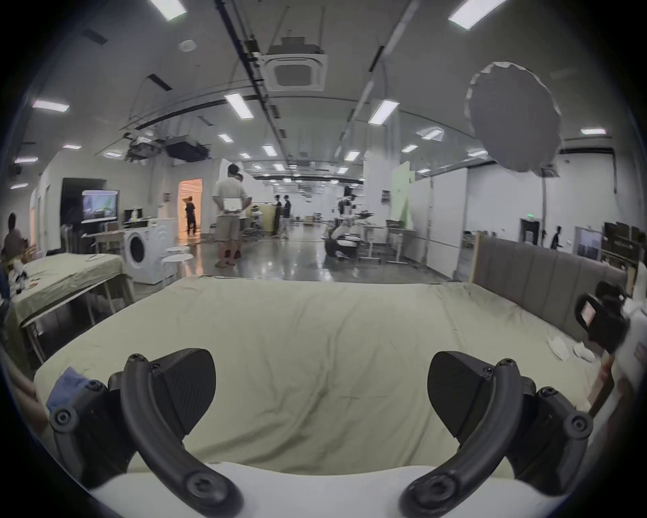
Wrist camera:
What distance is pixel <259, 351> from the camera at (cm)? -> It's about 46.3 cm away.
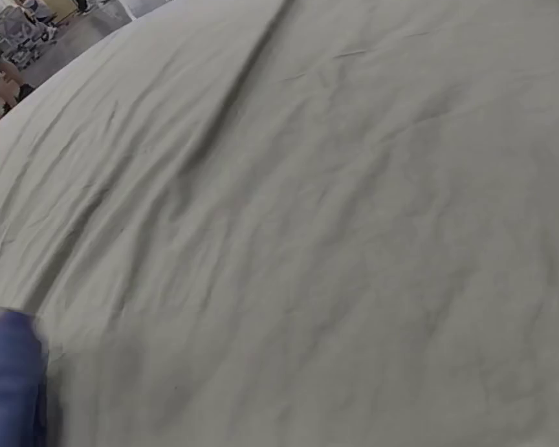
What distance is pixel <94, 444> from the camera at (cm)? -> It's about 18.7 cm away.
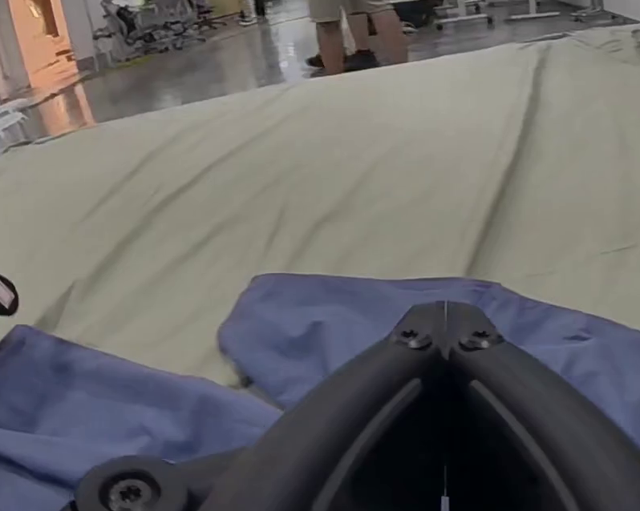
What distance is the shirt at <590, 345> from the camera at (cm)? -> It's about 24.3 cm away.
